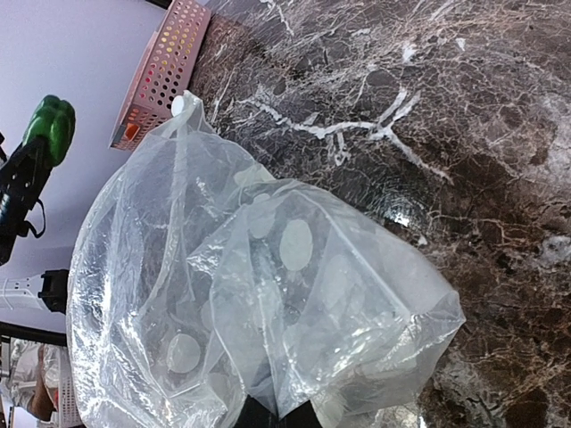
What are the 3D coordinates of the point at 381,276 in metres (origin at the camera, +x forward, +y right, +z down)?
(0.095, 0.034, 0.020)

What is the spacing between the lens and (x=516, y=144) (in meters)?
0.087

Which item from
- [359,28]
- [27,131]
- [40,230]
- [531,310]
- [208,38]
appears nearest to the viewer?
[531,310]

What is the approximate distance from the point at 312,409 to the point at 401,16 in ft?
0.633

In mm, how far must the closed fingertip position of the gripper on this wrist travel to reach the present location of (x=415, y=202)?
85

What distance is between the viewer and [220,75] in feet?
1.147

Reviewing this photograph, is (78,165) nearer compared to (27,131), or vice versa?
(27,131)

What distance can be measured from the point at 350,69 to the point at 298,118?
48 millimetres

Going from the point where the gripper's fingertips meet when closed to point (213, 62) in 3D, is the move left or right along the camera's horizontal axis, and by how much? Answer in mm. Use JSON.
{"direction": "left", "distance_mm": 91}

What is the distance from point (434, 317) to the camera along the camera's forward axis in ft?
0.286

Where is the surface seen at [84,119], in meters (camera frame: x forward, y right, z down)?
(0.652, -0.497, -0.243)

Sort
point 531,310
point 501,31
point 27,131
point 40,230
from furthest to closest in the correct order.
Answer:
1. point 40,230
2. point 27,131
3. point 501,31
4. point 531,310

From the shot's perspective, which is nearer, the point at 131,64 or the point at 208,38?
the point at 208,38

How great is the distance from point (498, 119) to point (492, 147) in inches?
0.48

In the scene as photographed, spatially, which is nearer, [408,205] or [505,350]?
[505,350]

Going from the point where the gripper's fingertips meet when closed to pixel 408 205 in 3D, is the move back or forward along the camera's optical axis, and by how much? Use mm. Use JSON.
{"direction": "forward", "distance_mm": 28}

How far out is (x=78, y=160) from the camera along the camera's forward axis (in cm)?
66.4

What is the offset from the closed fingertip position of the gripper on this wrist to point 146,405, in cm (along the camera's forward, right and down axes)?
(1.7, -5.9, 3.4)

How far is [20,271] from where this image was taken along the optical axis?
0.608 meters

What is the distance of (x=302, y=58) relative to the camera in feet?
0.699

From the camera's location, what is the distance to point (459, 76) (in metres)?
0.111

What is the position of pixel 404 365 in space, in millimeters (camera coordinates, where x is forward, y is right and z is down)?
(86, 42, 49)

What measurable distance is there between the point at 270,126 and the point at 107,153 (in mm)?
658

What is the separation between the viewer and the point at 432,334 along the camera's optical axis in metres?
0.086

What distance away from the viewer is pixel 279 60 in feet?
0.791

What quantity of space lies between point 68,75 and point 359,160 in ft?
2.632

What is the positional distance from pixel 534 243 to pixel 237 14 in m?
0.449
